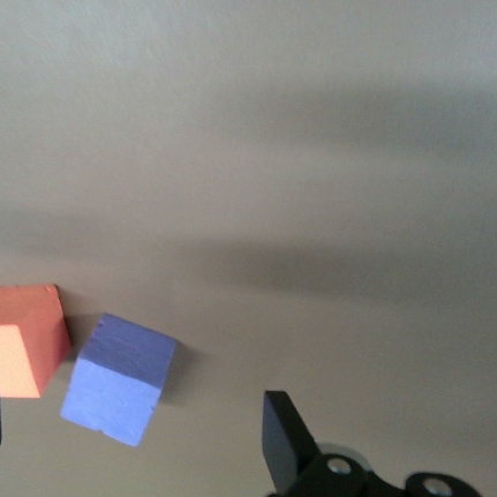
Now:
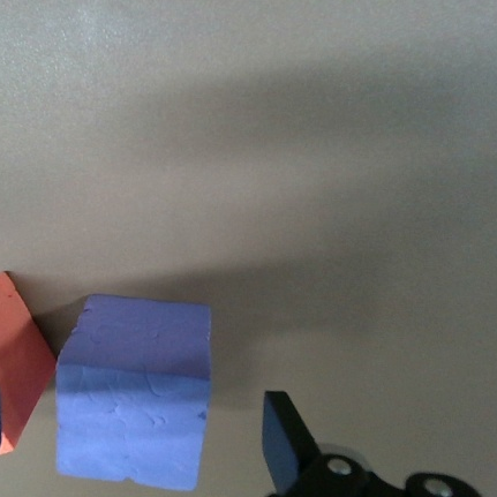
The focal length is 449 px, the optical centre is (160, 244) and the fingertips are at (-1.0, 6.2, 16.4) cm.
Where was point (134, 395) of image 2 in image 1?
[116, 386]
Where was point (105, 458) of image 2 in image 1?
[90, 415]
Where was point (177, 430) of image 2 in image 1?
[135, 411]
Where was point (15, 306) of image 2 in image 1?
[56, 308]
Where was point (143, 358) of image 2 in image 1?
[126, 365]
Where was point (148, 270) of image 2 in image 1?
[144, 307]
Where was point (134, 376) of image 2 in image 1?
[118, 375]
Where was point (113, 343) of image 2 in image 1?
[112, 351]
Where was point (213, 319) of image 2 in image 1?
[176, 347]
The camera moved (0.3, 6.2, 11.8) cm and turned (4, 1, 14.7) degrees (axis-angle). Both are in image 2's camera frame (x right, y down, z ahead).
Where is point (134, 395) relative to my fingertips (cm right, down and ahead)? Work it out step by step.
Match in image 1: (116, 386)
Lens distortion: small
With the camera's turn undone = (116, 386) rotated by (-4, -1, -14.7) degrees = (150, 429)
Disparity in y = 429 − 395 = 34 px
Pixels from centre = 429 − 244 = 185 px
Depth = (focal length × move down − pixels from centre × move ahead) / disparity = (449 × 6.2 − 185 × 11.8) / 34 = (2783.8 − 2183) / 34 = 600.8 / 34 = 17.7 cm
Right of the camera = (x − centre x) × depth / focal length = (134 − 160) × 17.7 / 449 = -1.0 cm
Down from the camera = (y − centre y) × depth / focal length = (395 − 244) × 17.7 / 449 = 6.0 cm
Offset = (right, down, depth) − fingertips = (-1.0, 6.0, 17.7) − (-1.0, 6.2, 16.4) = (0.0, -0.2, 1.3) cm
Would the fingertips close on that exact spot? maybe
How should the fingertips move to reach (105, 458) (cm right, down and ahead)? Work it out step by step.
Match in image 1: (90, 415)
Lens distortion: small
With the camera's turn undone = (90, 415) rotated by (-4, -1, -14.7) degrees = (131, 466)
Disparity in x = 131 − 105 = 26 px
Pixels from centre = 131 − 160 = -29 px
Depth = (focal length × move right − pixels from centre × move ahead) / disparity = (449 × 0.3 − (-29) × 11.8) / 26 = (134.7 − (-342.2)) / 26 = 476.9 / 26 = 18.3 cm
Right of the camera = (x − centre x) × depth / focal length = (105 − 160) × 18.3 / 449 = -2.2 cm
Down from the camera = (y − centre y) × depth / focal length = (458 − 244) × 18.3 / 449 = 8.7 cm
Offset = (right, down, depth) − fingertips = (-2.2, 8.7, 18.3) − (-1.0, 6.2, 16.4) = (-1.2, 2.5, 1.9) cm
Would the fingertips close on that exact spot? no
